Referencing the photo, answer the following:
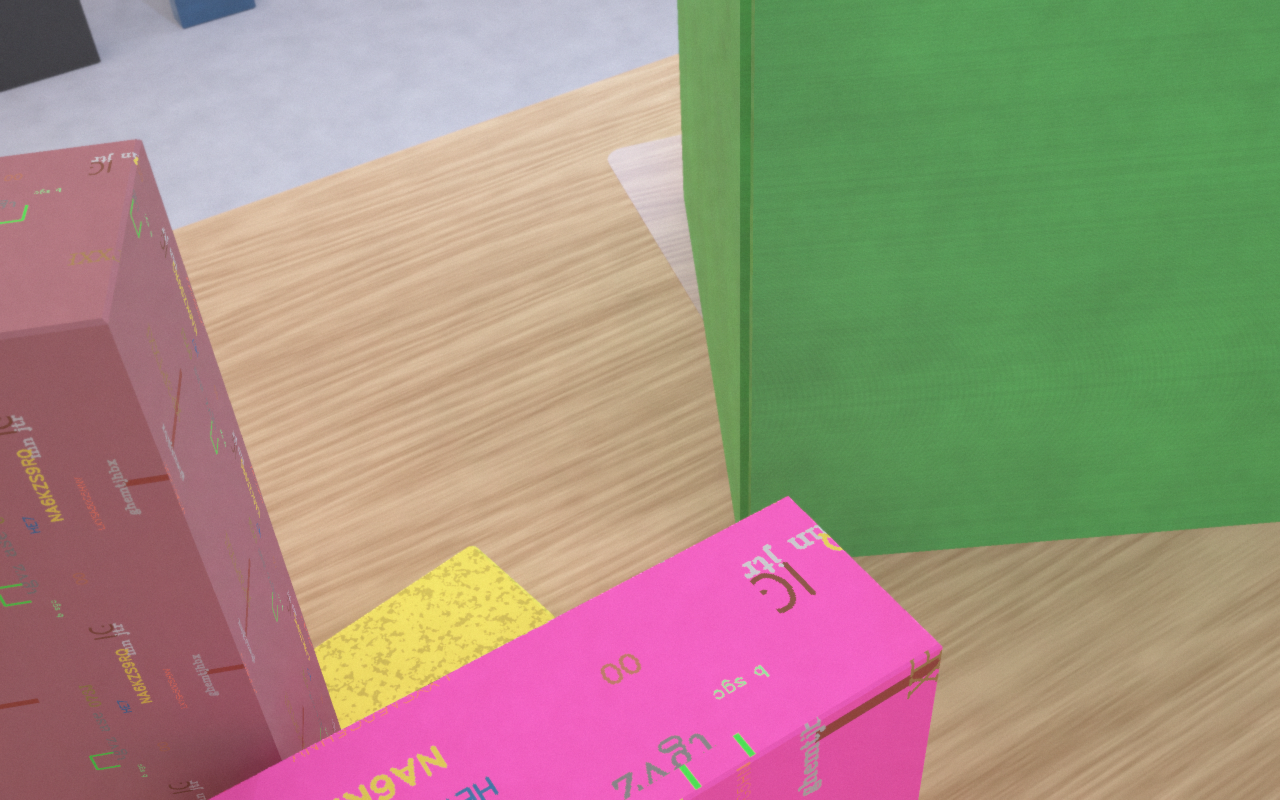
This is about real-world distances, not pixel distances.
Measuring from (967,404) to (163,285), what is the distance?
1.118 ft

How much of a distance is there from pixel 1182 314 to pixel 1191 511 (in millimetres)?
111

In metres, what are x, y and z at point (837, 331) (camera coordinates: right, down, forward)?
(0.071, -0.025, 0.494)

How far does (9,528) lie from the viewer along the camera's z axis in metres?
0.242

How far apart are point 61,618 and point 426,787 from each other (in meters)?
0.079

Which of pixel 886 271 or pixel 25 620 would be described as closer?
pixel 25 620

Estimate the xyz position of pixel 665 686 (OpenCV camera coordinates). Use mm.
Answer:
(5, 62, 296)

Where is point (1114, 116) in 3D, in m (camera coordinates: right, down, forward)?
(0.152, -0.091, 0.441)

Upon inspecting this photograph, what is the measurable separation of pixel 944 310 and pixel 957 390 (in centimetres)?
4.0

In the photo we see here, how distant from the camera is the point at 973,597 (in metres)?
0.559

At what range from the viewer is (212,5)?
7.751ft

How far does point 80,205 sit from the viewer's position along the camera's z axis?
24.2cm

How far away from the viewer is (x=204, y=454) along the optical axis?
10.65 inches

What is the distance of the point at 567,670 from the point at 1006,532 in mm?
321

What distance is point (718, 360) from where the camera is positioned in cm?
61.7

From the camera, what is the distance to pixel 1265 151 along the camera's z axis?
0.454 meters

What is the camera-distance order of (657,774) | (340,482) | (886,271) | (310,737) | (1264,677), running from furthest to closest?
(340,482)
(1264,677)
(886,271)
(310,737)
(657,774)

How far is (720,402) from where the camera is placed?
2.051 ft

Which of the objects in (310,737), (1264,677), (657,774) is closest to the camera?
(657,774)

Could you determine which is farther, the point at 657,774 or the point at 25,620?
the point at 657,774

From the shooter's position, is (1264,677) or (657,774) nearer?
(657,774)

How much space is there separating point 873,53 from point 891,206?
5.8 cm

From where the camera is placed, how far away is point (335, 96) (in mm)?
2167
